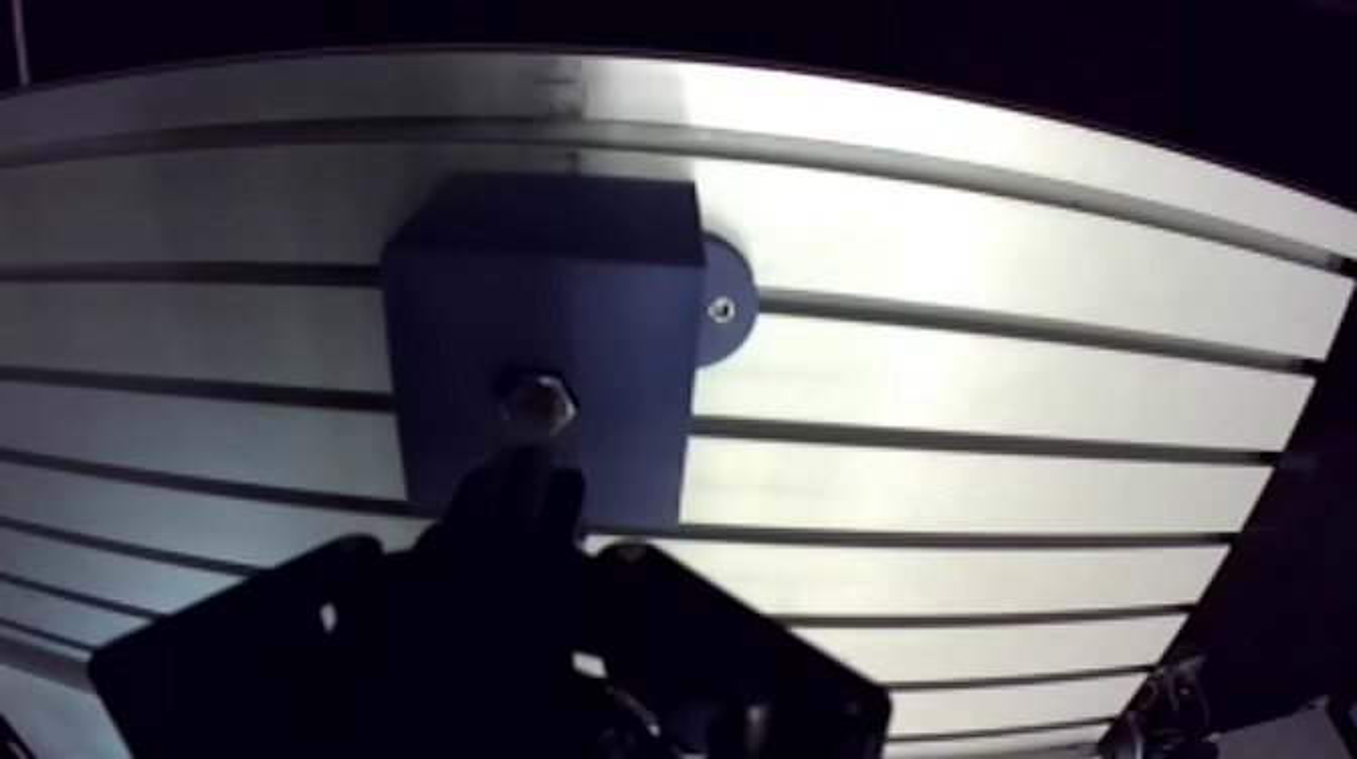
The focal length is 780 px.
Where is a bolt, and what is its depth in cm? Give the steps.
Location: (540, 406)
Edges: (506, 421), (569, 389)
Span in pixels = √((569 - 506)² + (421 - 389)²) = 71 px
Actual span ≈ 1.7 cm
Distance from the camera = focal length × actual span / span in pixels = 780 × 1.7 / 71 = 18.7 cm
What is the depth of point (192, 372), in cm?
25.9
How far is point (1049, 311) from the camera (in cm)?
24.7
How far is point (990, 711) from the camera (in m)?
0.375
